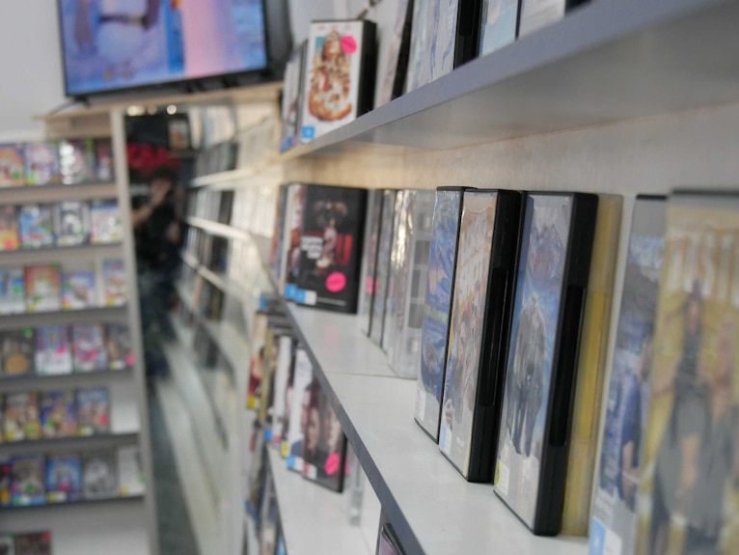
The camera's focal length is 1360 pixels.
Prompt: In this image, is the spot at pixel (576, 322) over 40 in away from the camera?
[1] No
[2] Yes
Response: 1

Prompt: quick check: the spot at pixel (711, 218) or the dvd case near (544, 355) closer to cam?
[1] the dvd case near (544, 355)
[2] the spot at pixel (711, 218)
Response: 2

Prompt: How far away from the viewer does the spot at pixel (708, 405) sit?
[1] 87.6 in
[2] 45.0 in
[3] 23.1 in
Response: 3

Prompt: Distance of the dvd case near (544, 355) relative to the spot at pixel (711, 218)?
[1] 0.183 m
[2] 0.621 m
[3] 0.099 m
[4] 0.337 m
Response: 1

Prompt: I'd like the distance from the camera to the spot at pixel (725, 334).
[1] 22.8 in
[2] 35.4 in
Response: 1

